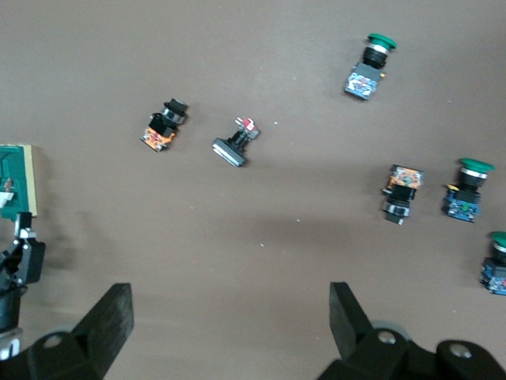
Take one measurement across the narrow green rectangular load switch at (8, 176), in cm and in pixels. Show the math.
Physical size ≈ 12.3 cm
Opposite edges: (6, 144), (12, 220)
Apparent size = √((12 − 6)² + (220 − 144)²) = 76 px
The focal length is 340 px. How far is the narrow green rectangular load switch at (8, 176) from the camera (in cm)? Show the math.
Distance = focal length × physical size ÷ apparent size = 340 × 12.3 ÷ 76 = 55.0 cm
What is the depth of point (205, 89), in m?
0.491
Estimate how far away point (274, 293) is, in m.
0.521
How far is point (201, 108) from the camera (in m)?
0.496
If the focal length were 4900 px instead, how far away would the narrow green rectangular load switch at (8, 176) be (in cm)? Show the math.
Distance = focal length × physical size ÷ apparent size = 4900 × 12.3 ÷ 76 = 793.0 cm
